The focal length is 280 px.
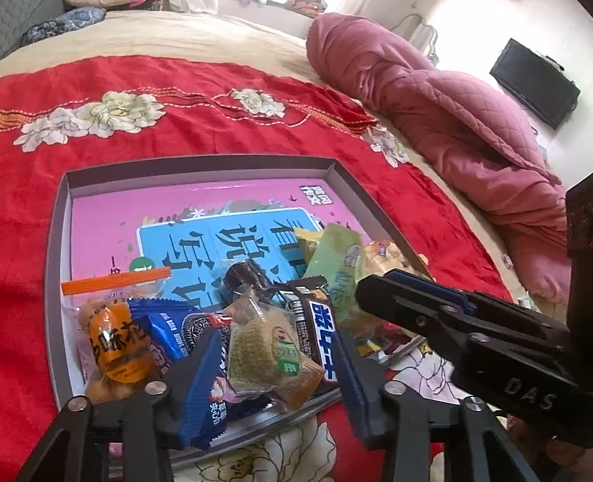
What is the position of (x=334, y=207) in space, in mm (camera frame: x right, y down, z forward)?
(44, -39, 314)

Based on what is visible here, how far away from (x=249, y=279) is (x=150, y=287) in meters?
0.064

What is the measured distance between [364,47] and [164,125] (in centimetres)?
58.6

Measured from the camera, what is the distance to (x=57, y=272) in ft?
0.421

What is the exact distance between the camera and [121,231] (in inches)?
7.38

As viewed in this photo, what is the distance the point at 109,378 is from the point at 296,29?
3.139 m

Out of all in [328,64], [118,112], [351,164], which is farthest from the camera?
[328,64]

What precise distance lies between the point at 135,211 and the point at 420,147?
2.259ft

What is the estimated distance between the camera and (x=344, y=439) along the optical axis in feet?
0.493

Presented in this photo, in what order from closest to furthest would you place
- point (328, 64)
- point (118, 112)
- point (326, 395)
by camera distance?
point (326, 395)
point (118, 112)
point (328, 64)

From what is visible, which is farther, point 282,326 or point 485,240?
point 485,240

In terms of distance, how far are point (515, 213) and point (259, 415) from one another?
66.6 cm

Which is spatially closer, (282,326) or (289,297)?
(282,326)

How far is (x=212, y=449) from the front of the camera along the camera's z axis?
99 millimetres

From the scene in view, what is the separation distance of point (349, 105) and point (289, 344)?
1.686ft

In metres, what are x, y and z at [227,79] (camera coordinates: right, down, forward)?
(-0.123, -0.305, 0.448)

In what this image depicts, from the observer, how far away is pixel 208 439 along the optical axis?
0.313 feet

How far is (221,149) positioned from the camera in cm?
30.2

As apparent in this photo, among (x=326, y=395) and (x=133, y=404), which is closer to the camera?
(x=133, y=404)

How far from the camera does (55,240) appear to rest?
0.445 ft

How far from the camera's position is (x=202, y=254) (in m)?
0.205

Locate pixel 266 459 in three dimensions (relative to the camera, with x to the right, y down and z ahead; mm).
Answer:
(-16, 126, 123)

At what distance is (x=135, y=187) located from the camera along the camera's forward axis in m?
0.219
